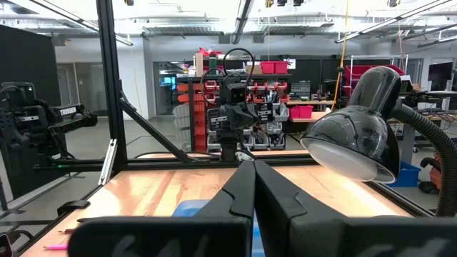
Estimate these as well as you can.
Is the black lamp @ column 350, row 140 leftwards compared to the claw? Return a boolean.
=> False
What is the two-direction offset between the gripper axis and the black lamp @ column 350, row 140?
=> 13.7 cm to the right; 5.7 cm down.
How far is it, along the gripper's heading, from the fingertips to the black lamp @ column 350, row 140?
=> 16.6 cm.
